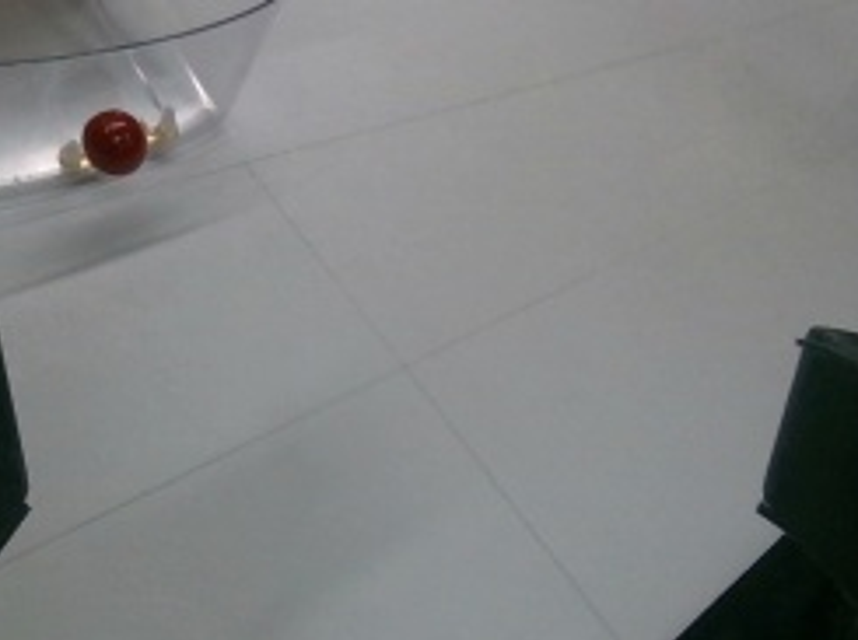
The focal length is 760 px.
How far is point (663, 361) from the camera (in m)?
0.262
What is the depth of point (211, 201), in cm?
24.3
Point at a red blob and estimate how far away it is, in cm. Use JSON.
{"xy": [113, 138], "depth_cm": 20.1}
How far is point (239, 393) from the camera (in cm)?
20.9
